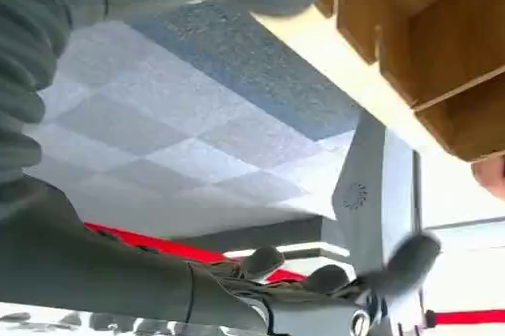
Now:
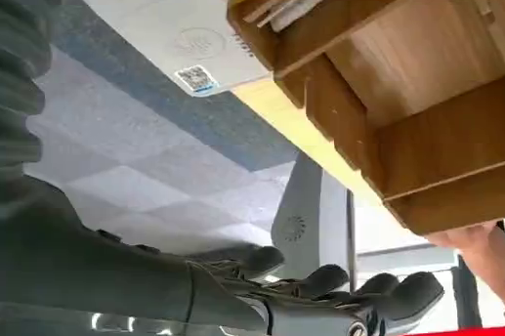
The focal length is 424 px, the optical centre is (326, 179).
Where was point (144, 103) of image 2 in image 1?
[205, 73]
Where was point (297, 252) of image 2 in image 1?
[358, 222]
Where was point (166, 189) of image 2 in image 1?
[233, 160]
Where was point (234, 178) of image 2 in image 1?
[299, 148]
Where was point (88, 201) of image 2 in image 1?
[161, 175]
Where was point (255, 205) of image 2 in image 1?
[320, 175]
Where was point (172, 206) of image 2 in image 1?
[240, 178]
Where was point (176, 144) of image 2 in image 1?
[239, 114]
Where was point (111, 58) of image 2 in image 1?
[171, 27]
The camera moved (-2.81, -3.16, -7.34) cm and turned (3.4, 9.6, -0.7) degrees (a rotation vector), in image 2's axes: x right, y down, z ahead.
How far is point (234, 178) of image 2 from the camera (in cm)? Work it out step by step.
Match in image 1: (299, 148)
Lens distortion: small
Corrected for the turn = (299, 148) rotated by (-3.4, -9.6, 0.7) degrees = (227, 172)
Disparity in x = 227 - 234 = -7 px, too small to triangulate
Depth ≈ 235.0 cm
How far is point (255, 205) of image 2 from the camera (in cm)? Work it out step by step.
Match in image 1: (320, 175)
Lens distortion: small
Corrected for the turn = (320, 175) rotated by (-3.4, -9.6, 0.7) degrees = (248, 200)
Disparity in x = 248 - 255 = -7 px, too small to triangulate
Depth ≈ 269.6 cm
